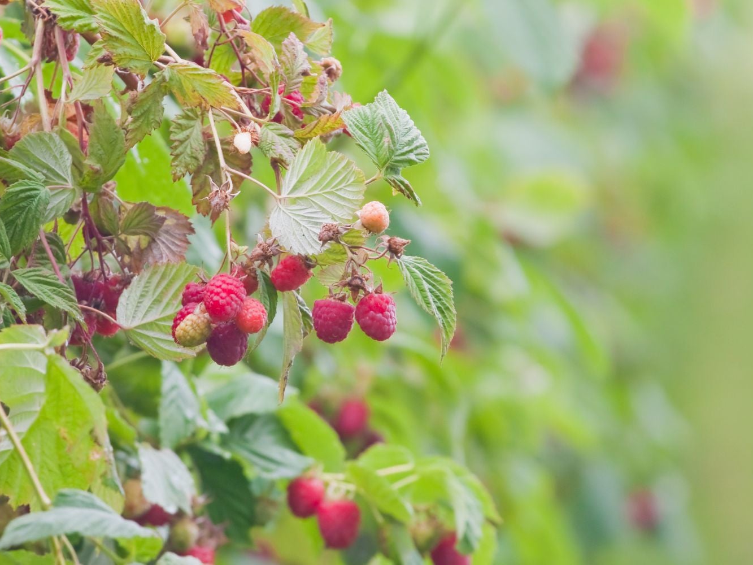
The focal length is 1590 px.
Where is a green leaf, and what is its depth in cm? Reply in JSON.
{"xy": [73, 521], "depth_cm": 52.8}
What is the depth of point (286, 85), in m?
0.557
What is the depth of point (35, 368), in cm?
54.1
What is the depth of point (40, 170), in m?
0.557
